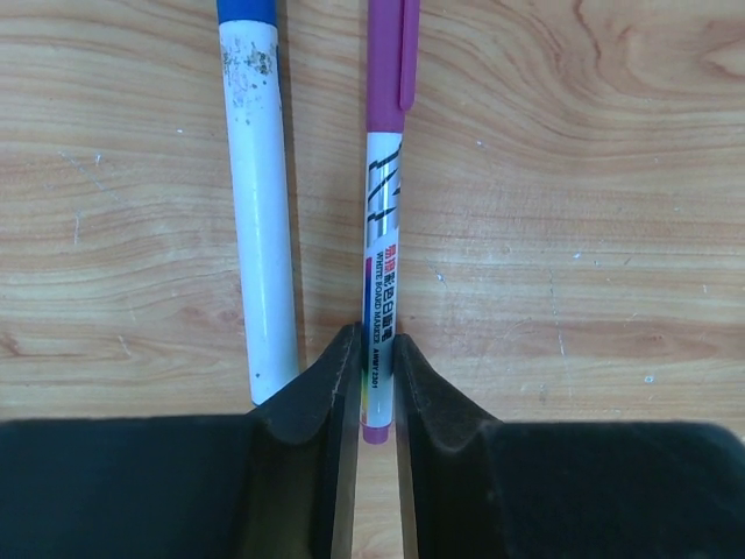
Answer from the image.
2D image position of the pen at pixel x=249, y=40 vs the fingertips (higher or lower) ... higher
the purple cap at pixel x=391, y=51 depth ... 116 millimeters
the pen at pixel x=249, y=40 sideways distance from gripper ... left: 33 millimeters
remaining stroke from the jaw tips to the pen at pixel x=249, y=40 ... 37 millimeters
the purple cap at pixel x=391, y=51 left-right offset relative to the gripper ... right: 3 millimeters
